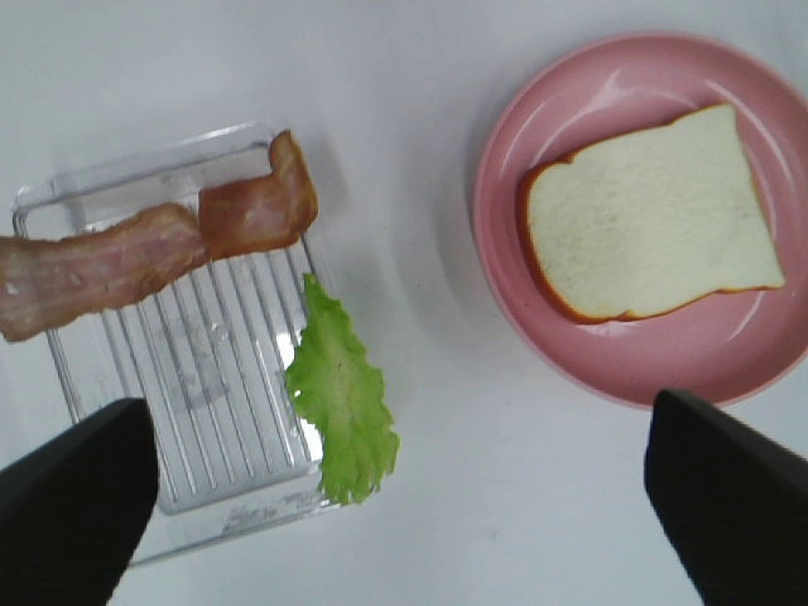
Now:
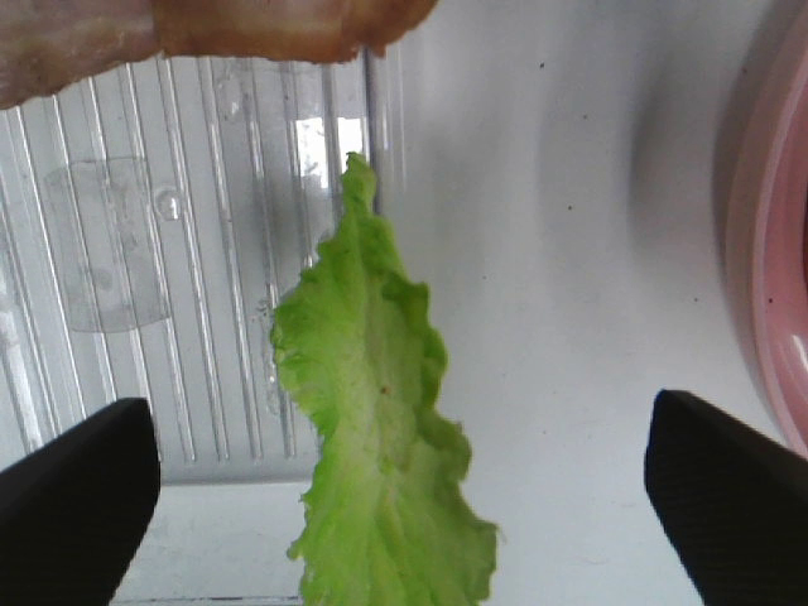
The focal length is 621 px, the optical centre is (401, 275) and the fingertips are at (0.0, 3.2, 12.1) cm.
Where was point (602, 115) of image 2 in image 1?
[419, 240]
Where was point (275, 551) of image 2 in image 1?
[310, 494]
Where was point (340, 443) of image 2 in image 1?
[332, 425]
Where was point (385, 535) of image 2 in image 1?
[355, 429]
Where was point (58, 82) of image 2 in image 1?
[160, 286]
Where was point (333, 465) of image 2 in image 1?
[329, 433]
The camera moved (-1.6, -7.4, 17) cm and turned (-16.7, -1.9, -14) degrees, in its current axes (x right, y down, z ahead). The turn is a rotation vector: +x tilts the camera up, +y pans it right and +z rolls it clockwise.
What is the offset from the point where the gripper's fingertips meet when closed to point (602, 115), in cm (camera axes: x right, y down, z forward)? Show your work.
In image 1: (419, 240)
Lens distortion: small
Without the rotation = (419, 240) rotated by (16.7, 1.9, 14) degrees = (473, 60)
Disparity in x = 473 − 602 = -129 px
Pixels from centre = 473 − 401 = 72 px
Depth = (focal length × move right − pixels from centre × move ahead) ÷ disparity = (621 × (-1.6) − 72 × 17) ÷ (-129) = (-993.6 − 1224) ÷ (-129) = -2217.6 ÷ (-129) = 17.2 cm
Right of the camera = (x − centre x) × depth ÷ focal length = (602 − 401) × 17.2 ÷ 621 = 5.6 cm
Down from the camera = (y − centre y) × depth ÷ focal length = (115 − 275) × 17.2 ÷ 621 = -4.4 cm
Offset = (right, down, depth) − fingertips = (5.6, -4.4, 17.2) − (0.0, 3.2, 12.1) = (5.6, -7.6, 5.1) cm
Between the fingers? no
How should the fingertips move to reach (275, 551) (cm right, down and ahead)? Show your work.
In image 1: (310, 494)
Lens distortion: small
Without the rotation = (310, 494) rotated by (16.7, 1.9, 14) degrees = (309, 282)
Disparity in y = 282 − 551 = -269 px
Pixels from centre = 282 − 275 = 7 px
Depth = (focal length × move down − pixels from centre × move ahead) ÷ disparity = (621 × (-7.4) − 7 × 17) ÷ (-269) = (-4595.4 − 119) ÷ (-269) = -4714.4 ÷ (-269) = 17.5 cm
Right of the camera = (x − centre x) × depth ÷ focal length = (275 − 401) × 17.5 ÷ 621 = -3.6 cm
Down from the camera = (y − centre y) × depth ÷ focal length = (551 − 275) × 17.5 ÷ 621 = 7.8 cm
Offset = (right, down, depth) − fingertips = (-3.6, 7.8, 17.5) − (0.0, 3.2, 12.1) = (-3.6, 4.6, 5.4) cm
Between the fingers? no
